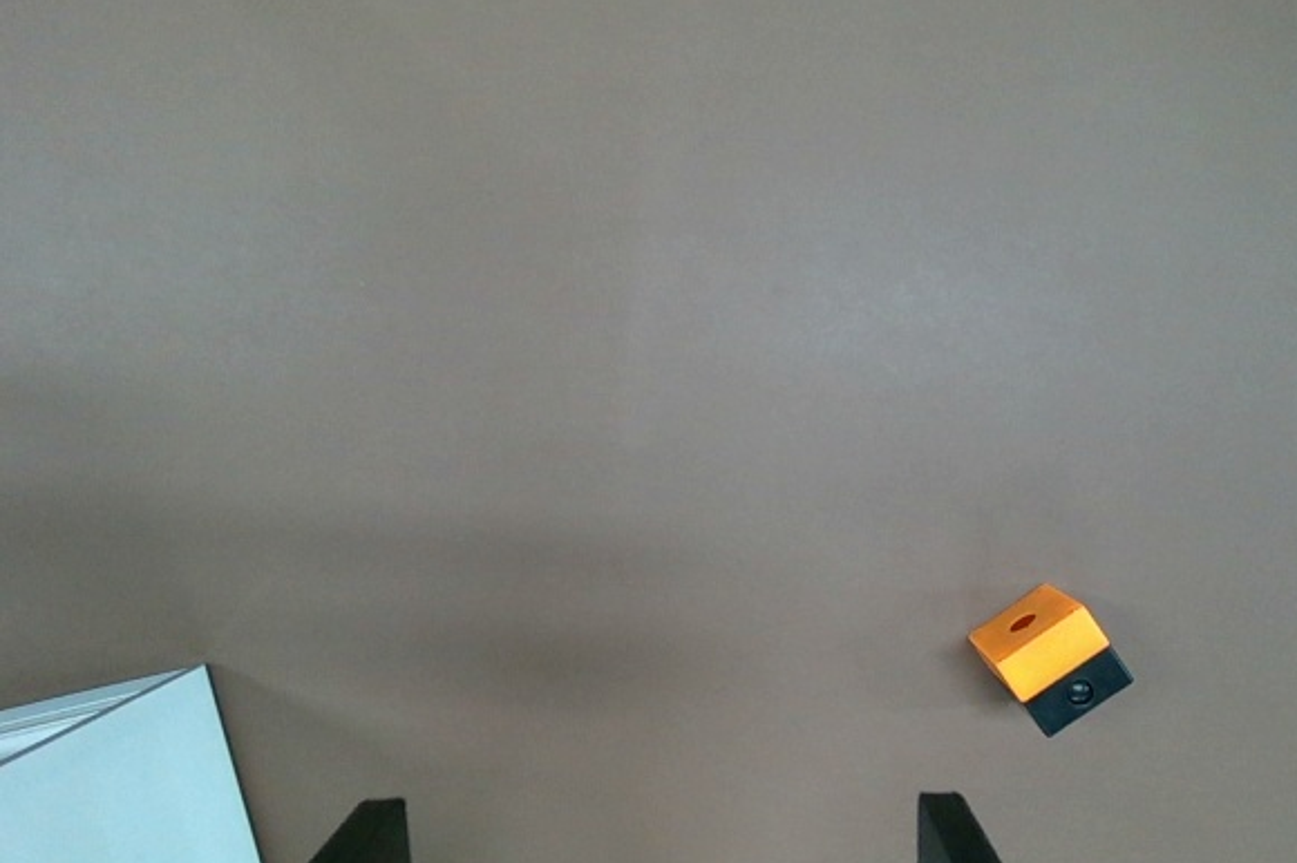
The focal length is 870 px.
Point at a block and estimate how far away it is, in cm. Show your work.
Location: (1045, 647)
Endpoints: (1015, 605), (1087, 710)
Span in the image = √((1087 − 1015)² + (710 − 605)²) = 127 px
Real span ≈ 8.8 cm
Distance from the camera = focal length × real span / span in the image = 870 × 8.8 / 127 = 60.3 cm
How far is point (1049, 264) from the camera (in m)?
0.625
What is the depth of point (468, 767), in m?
0.675
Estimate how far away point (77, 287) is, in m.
0.634
